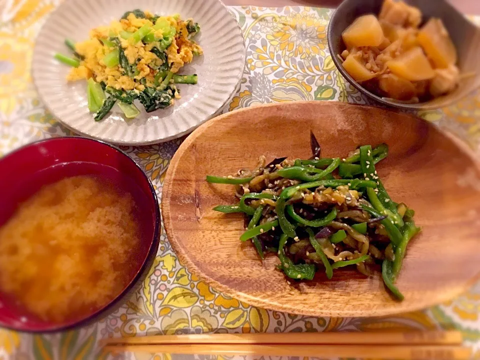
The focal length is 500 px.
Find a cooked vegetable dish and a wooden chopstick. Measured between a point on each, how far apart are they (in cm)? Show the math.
Cooked vegetable dish: pixel (323, 214), depth ≈ 33.2 cm
Wooden chopstick: pixel (299, 338), depth ≈ 30.3 cm
Gap across the image ≈ 7.5 cm
Depth gap = 33.2 - 30.3 = 2.9 cm
Straight-line distance = √(gap across the image² + depth gap²) = √(7.5² + 2.9²) = 8.0 cm
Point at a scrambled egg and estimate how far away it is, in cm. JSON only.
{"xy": [131, 53], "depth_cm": 37.7}
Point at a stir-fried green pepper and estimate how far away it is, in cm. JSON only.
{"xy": [328, 184], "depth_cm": 33.6}
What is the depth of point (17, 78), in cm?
36.4
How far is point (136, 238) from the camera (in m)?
0.298
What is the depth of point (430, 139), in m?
0.341
